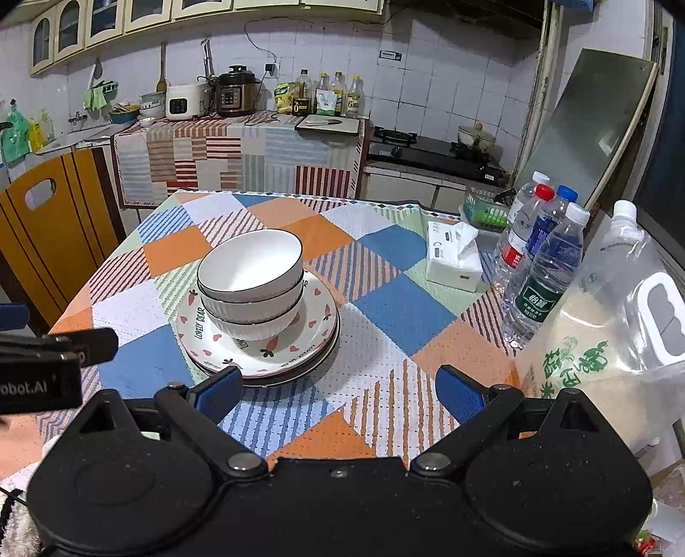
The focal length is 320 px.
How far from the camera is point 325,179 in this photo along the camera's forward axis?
142.5cm

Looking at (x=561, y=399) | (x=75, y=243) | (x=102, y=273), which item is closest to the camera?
(x=561, y=399)

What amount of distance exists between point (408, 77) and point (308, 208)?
1307 millimetres

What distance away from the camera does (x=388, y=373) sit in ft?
1.281

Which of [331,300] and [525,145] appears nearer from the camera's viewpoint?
[331,300]

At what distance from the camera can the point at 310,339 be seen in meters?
0.384

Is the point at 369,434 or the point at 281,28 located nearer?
the point at 369,434

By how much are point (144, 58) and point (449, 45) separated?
1824 mm

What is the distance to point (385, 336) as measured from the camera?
17.16 inches

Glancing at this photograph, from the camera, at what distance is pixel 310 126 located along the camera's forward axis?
126.1cm

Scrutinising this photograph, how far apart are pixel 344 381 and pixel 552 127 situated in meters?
1.176

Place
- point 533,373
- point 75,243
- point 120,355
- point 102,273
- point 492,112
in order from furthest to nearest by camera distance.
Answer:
point 492,112, point 75,243, point 102,273, point 120,355, point 533,373

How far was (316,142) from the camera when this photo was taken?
4.279 ft

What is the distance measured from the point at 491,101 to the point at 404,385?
1.803 metres

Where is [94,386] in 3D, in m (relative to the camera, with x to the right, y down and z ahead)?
(-0.320, 0.117, 0.317)

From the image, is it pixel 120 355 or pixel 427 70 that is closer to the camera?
pixel 120 355

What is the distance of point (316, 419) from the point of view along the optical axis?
0.336 meters

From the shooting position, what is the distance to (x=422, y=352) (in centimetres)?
42.0

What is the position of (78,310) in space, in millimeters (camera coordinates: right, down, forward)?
(-438, 22, 407)

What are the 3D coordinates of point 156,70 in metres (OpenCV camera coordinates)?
(-1.121, -1.404, 1.360)

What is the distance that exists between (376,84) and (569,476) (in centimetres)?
186.6

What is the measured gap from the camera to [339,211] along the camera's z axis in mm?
698

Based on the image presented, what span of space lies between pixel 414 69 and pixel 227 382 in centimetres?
184.8
